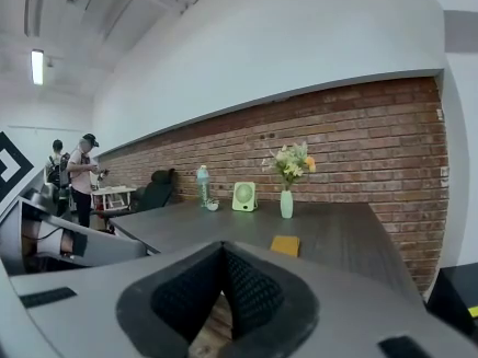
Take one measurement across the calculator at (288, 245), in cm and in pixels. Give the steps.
Actual span ~ 8.0 cm
Edges: (271, 243), (299, 247)
Apparent span = sqrt((299 - 271)**2 + (247 - 243)**2) = 28 px
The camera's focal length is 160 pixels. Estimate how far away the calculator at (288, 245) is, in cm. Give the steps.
Distance from the camera = focal length * actual span / apparent span = 160 * 8.0 / 28 = 45.7 cm
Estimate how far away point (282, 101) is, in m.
1.035
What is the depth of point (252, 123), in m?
1.170
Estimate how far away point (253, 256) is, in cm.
8.7
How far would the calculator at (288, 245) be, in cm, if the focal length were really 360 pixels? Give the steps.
Distance from the camera = focal length * actual span / apparent span = 360 * 8.0 / 28 = 102.9 cm
